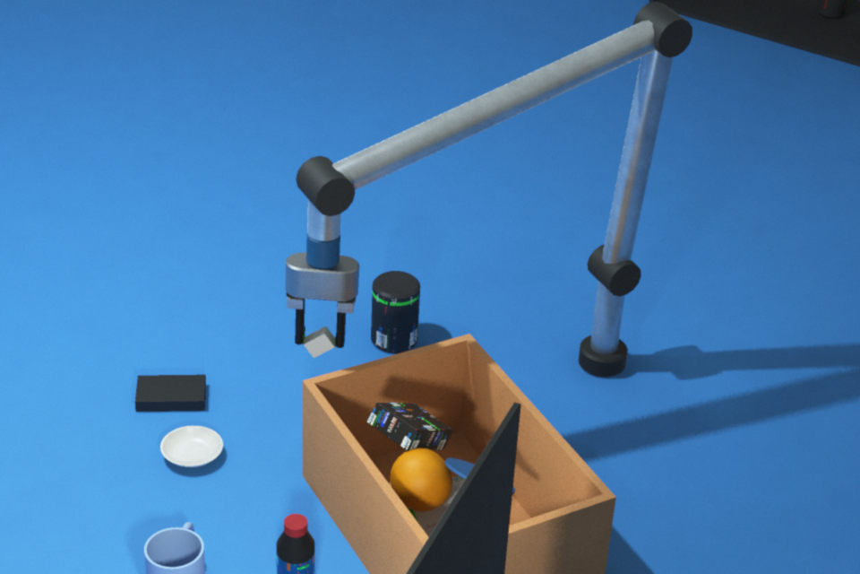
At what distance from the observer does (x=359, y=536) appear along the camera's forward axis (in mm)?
2212

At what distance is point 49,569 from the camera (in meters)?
2.190

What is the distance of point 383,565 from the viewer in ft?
7.071

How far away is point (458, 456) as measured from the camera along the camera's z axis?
2.411 m

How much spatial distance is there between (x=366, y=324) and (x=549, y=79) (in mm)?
608

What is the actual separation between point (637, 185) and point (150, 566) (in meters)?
0.874

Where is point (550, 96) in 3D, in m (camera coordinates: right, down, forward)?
(0.162, -0.256, 2.248)

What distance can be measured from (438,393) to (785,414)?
544 mm

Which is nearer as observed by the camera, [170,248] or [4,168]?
[170,248]

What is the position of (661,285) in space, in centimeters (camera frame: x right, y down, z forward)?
(38.8, -0.2, 280.0)

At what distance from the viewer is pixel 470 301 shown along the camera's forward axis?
2736 mm

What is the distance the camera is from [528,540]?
6.774ft

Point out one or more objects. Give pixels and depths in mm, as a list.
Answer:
- mug [175, 552]: 2173 mm
- bottle [296, 547]: 2108 mm

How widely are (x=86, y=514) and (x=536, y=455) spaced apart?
617 millimetres

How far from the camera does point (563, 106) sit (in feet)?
10.832

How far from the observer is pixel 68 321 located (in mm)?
2641

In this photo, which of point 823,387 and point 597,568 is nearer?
point 597,568

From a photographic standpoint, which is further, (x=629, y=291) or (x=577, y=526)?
(x=629, y=291)
